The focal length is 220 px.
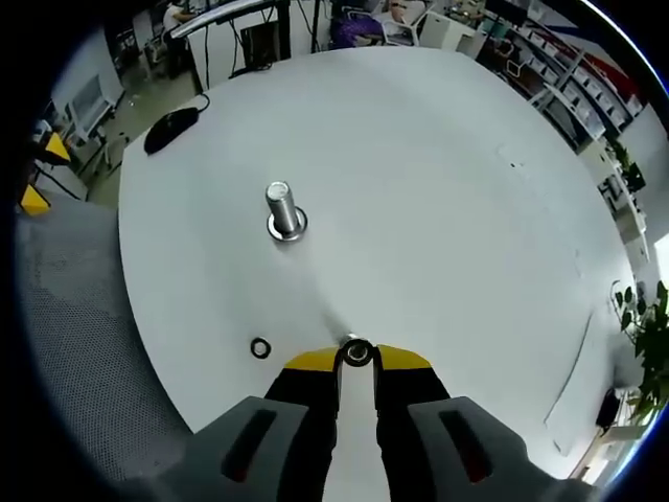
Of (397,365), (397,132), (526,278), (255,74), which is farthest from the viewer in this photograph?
(255,74)

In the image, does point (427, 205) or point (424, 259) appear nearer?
point (424, 259)

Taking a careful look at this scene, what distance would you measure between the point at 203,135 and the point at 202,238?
185 mm

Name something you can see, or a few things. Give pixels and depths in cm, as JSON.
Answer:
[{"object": "tabletop", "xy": [450, 209], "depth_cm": 23.9}]

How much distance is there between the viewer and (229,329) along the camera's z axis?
0.17 metres

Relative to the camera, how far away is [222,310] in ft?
0.58

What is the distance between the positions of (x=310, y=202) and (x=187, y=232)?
0.15 m

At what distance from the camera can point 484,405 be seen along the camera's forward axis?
0.16 meters

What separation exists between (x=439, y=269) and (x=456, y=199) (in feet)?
0.32

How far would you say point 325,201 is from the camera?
225 mm

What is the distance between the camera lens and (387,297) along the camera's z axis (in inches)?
7.77

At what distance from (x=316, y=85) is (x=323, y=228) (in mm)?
289

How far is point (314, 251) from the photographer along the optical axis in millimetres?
206

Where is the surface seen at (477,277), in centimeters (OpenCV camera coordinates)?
(14.3, 2.9, 21.3)

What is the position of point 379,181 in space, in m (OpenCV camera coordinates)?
(0.037, -0.079, 0.241)

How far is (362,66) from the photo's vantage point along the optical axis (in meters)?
0.36

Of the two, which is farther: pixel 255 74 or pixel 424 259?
pixel 255 74

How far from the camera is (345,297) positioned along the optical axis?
0.19 metres
